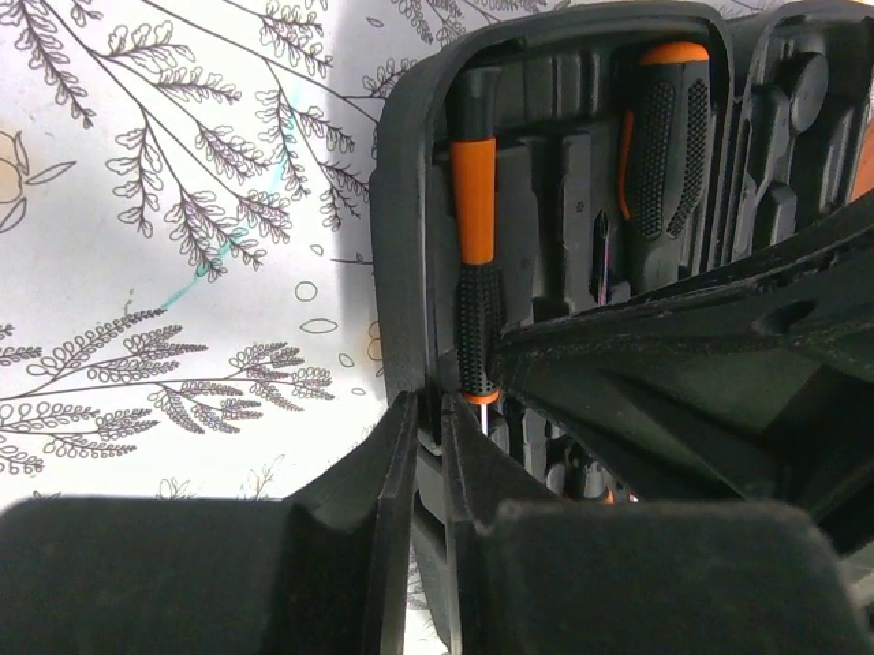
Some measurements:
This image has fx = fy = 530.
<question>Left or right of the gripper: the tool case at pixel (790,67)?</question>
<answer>Looks like right.</answer>
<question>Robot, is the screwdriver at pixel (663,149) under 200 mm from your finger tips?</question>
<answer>Yes.</answer>
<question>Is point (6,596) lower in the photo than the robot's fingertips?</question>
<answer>Yes.</answer>
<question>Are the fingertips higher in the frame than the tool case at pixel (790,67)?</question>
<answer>No.</answer>
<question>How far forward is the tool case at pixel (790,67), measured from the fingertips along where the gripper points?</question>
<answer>The tool case at pixel (790,67) is 18.1 cm ahead.</answer>
